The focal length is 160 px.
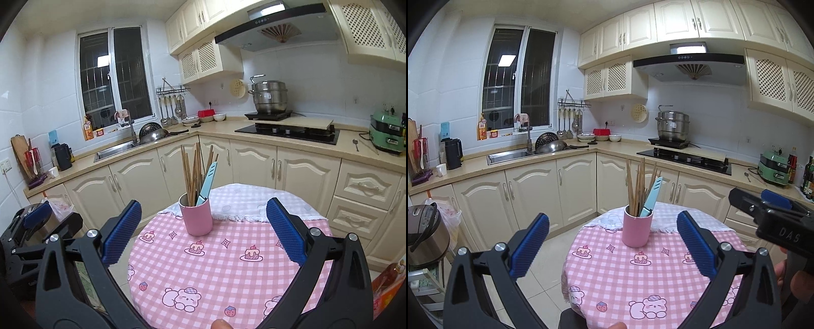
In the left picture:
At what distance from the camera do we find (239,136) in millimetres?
1098

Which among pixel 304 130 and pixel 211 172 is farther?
pixel 304 130

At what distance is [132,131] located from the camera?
1519mm

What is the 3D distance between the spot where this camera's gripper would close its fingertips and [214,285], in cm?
27.2

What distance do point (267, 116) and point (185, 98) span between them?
4.212ft

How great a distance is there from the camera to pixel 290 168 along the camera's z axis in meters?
0.839

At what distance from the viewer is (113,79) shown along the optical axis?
144.0 centimetres

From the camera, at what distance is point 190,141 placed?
147.0cm

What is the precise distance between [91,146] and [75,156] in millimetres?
223

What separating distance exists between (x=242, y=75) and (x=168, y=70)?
0.938 m

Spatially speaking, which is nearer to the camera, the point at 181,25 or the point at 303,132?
the point at 303,132

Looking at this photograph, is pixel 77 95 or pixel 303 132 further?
pixel 77 95

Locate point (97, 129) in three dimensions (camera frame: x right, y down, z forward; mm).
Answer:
(-1182, -289, 1419)

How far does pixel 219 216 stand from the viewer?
0.468m

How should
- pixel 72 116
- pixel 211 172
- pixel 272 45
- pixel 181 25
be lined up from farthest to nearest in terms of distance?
pixel 181 25
pixel 72 116
pixel 272 45
pixel 211 172

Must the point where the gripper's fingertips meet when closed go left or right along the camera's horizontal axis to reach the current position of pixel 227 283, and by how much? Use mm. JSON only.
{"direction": "right", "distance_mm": 48}

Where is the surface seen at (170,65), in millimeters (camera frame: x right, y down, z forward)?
(-442, -1165, 1742)

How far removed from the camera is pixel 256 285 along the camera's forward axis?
9.04 inches

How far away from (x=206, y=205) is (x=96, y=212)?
1.139m

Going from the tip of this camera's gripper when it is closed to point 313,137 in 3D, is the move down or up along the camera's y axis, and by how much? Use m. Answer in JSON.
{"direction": "up", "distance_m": 0.148}

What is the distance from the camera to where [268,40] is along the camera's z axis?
0.977 meters

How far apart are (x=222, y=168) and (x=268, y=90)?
759mm

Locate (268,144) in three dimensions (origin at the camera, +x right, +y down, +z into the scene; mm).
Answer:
(395, -73, 916)

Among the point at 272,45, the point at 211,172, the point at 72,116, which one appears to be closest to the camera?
the point at 211,172

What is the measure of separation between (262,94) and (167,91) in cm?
121.6

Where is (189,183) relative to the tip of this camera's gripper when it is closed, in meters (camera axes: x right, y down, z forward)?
(-0.044, 0.042, 0.303)

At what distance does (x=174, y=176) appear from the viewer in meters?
1.429
